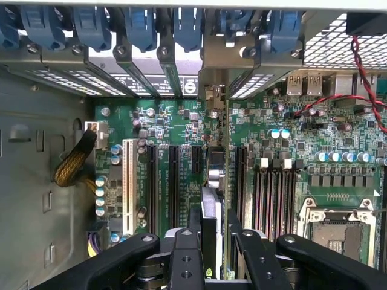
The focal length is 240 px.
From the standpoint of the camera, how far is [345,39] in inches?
5.00

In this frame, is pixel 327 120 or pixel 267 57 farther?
pixel 327 120

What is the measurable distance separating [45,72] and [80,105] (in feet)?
0.28

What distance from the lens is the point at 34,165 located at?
15.0 centimetres

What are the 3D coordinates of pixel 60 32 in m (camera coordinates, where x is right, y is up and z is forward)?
(-0.058, 0.050, 0.102)

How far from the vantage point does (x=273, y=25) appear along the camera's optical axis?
0.10 m

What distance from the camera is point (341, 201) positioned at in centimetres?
22.5

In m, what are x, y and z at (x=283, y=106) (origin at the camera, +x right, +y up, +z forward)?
(0.080, 0.036, 0.210)

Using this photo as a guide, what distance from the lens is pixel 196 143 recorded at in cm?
22.2

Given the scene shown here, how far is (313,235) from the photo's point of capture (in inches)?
8.86

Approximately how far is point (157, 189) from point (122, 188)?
1.29 inches

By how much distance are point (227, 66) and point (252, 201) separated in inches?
5.85

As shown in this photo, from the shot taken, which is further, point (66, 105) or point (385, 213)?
point (385, 213)

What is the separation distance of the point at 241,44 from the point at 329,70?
116mm

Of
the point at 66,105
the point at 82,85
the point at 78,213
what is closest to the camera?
the point at 82,85

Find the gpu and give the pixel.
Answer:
(213, 206)

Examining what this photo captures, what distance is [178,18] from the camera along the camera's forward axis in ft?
0.31

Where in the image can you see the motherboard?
(175, 118)

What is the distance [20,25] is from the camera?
10.3cm
